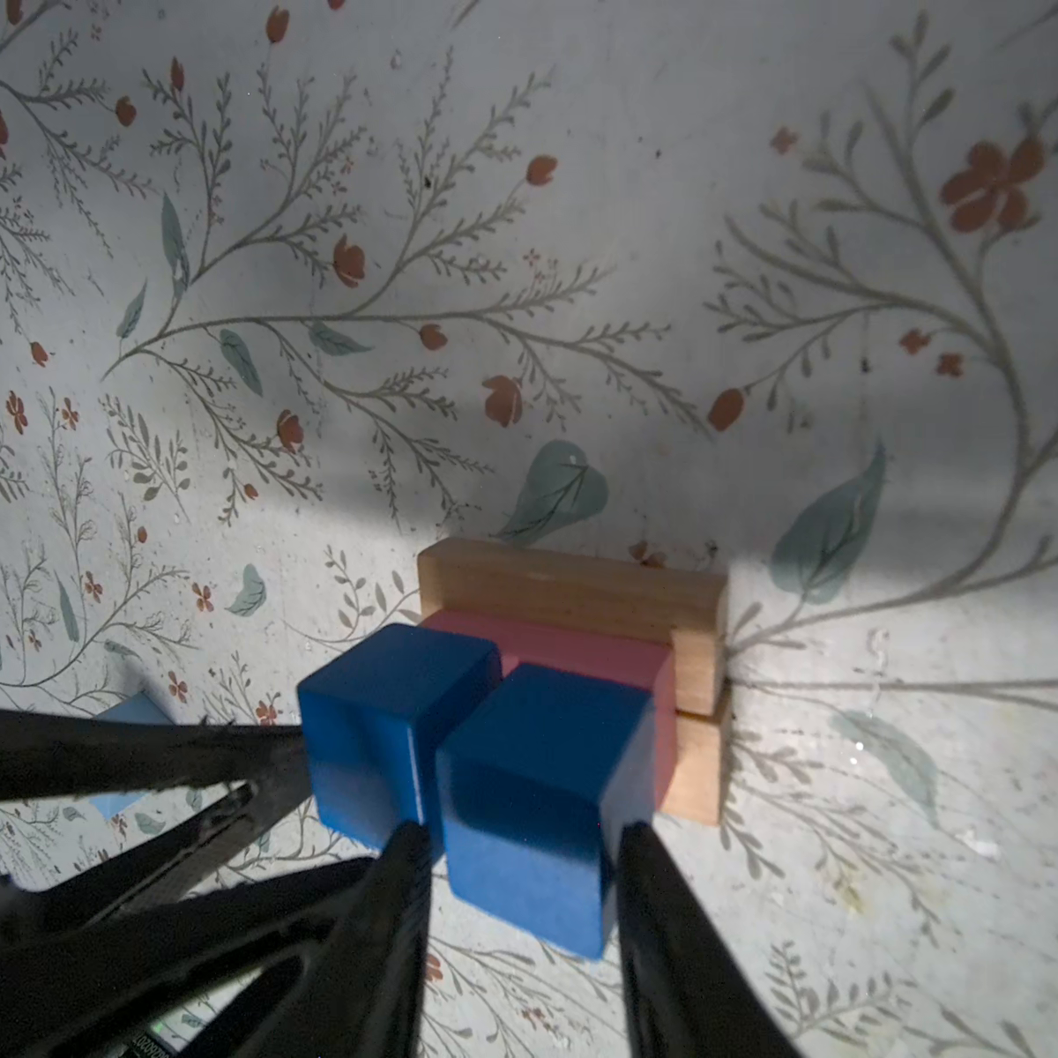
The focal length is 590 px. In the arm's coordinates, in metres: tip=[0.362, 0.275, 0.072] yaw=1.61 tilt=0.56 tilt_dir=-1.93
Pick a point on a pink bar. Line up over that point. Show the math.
Pink bar: at (579, 645)
Spot straight below the gripper: (518, 855)
Gap right in the image ≈ -0.006 m (measured in the arm's xy plane; from this camera angle, the point appears right of the landing spot)
Gap up in the image ≈ 0.016 m
Image right, in the arm's axes = (cos(yaw), sin(yaw)) = (cos(1.61), sin(1.61)) = (-0.039, 0.999)
Image up, in the arm's axes = (-sin(yaw), cos(yaw)) = (-0.999, -0.039)
Move = gap right * image right + gap up * image up = -0.006 * (-0.039, 0.999) + 0.016 * (-0.999, -0.039) = (-0.016, -0.007) m
Target = tip + move = (0.362, 0.275) + (-0.016, -0.007) = (0.346, 0.268) m
Length of the move = sqrt((-0.016)^2 + (-0.007)^2) = 0.017 m
Lined up to begin with (within 0.02 m)? 0.017 < 0.02, so yes
